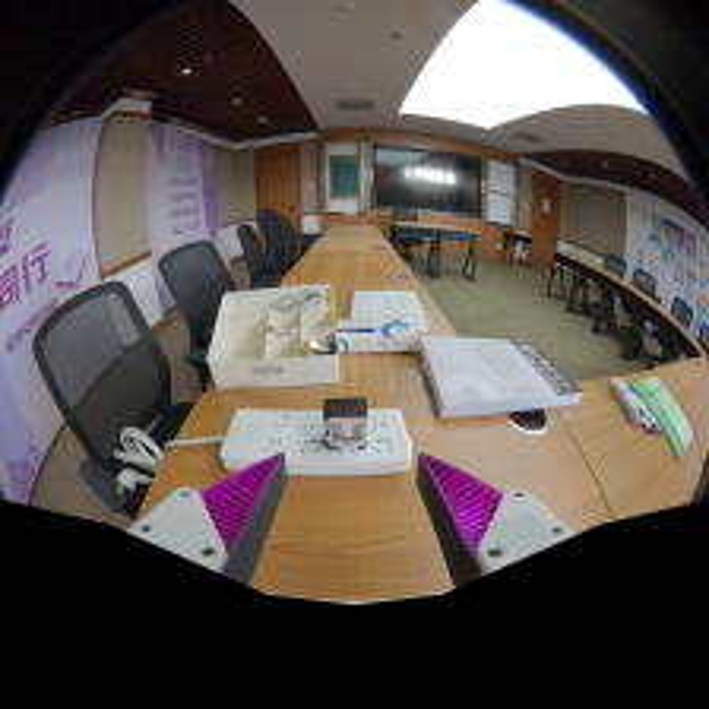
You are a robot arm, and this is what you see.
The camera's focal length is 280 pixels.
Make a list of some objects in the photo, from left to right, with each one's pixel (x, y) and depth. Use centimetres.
1. white cable: [140, 451]; 27.1 cm
2. black mesh chair: [194, 273]; 107.2 cm
3. white power strip: [251, 435]; 30.4 cm
4. black mesh chair: [261, 276]; 173.7 cm
5. white storage box: [264, 337]; 48.3 cm
6. black mesh chair: [283, 248]; 227.0 cm
7. black mesh chair: [289, 229]; 279.8 cm
8. large black screen: [403, 178]; 449.7 cm
9. black mesh chair: [406, 238]; 398.6 cm
10. thick white book: [466, 375]; 41.8 cm
11. white power strip: [520, 527]; 6.8 cm

